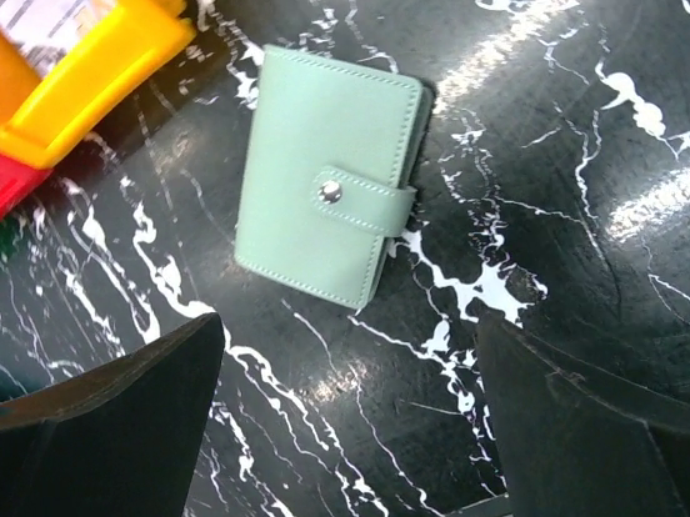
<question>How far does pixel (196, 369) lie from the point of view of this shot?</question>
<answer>From the lens, pixel (196, 369) is about 4.9 inches away.</answer>
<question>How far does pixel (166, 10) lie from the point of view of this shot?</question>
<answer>From the lens, pixel (166, 10) is about 8.1 inches away.</answer>
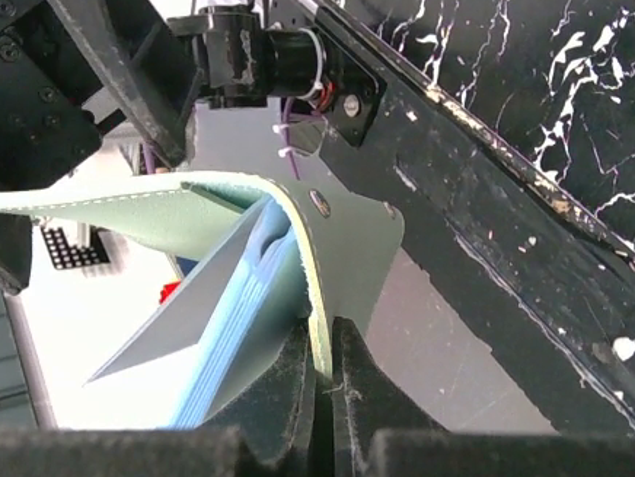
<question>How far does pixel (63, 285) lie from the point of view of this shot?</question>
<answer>From the lens, pixel (63, 285) is about 108.2 inches away.</answer>
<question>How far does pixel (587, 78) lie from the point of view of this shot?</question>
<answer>From the lens, pixel (587, 78) is about 13.3 inches away.</answer>
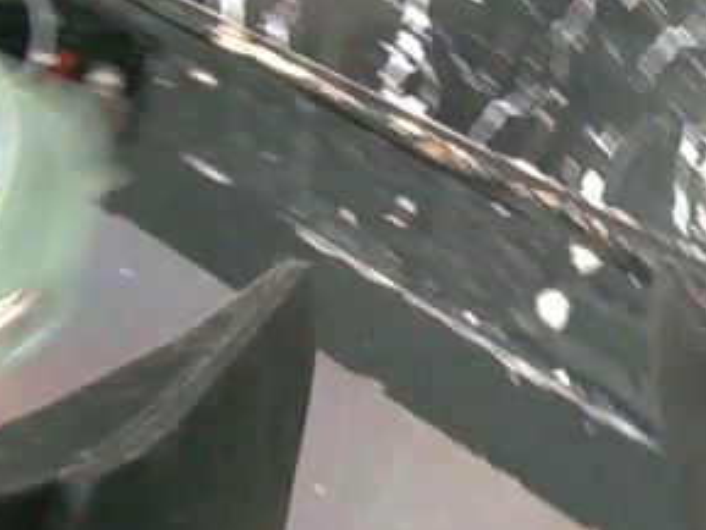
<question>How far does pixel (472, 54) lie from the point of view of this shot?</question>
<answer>From the lens, pixel (472, 54) is about 17.3 inches away.</answer>
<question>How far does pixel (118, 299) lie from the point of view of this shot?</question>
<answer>From the lens, pixel (118, 299) is about 24.1 inches away.</answer>
